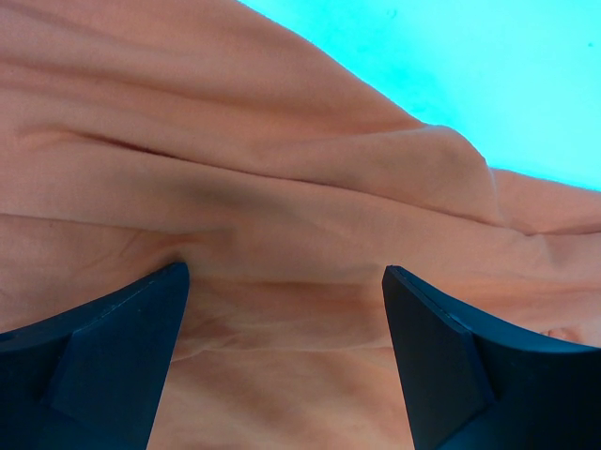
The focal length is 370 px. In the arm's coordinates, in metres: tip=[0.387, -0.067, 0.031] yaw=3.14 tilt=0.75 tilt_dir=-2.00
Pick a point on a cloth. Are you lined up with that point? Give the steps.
Cloth: pixel (176, 130)
Going straight down, the gripper lands at: (279, 269)
Gap right in the image ≈ -0.037 m
Gap up in the image ≈ 0.055 m
Image right, in the arm's axes = (cos(yaw), sin(yaw)) = (cos(3.14), sin(3.14)) = (-1.000, 0.002)
Image up, in the arm's axes = (-sin(yaw), cos(yaw)) = (-0.002, -1.000)
Move = gap right * image right + gap up * image up = -0.037 * (-1.000, 0.002) + 0.055 * (-0.002, -1.000) = (0.037, -0.055) m
Target = tip + move = (0.387, -0.067) + (0.037, -0.055) = (0.424, -0.122) m
Distance to move = sqrt(0.037^2 + (-0.055)^2) = 0.066 m
Lined up (within 0.02 m)? 0.066 >= 0.02, so no
